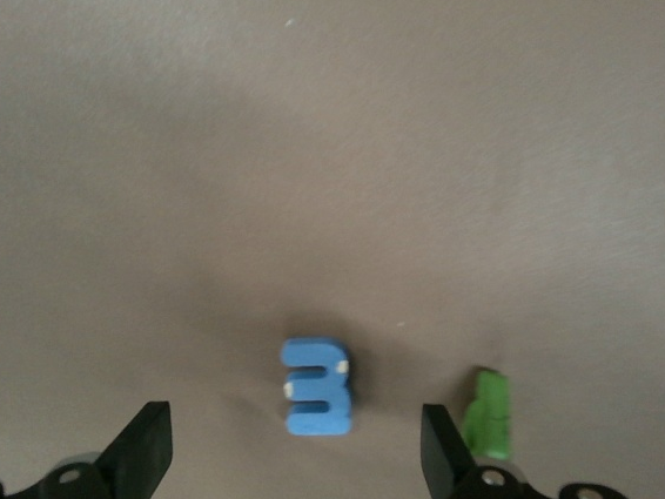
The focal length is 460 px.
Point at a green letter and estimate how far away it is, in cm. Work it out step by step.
Pixel: (491, 412)
Endpoints: (484, 369), (486, 457)
Apparent size = √((486 − 484)² + (457 − 369)²) = 88 px
Real size ≈ 3.1 cm
Distance = focal length × real size / apparent size = 460 × 3.1 / 88 = 16.2 cm
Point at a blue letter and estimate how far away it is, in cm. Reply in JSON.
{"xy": [318, 386], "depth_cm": 16.7}
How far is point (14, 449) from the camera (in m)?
0.191
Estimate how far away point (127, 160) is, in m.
0.164
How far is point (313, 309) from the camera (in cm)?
17.0
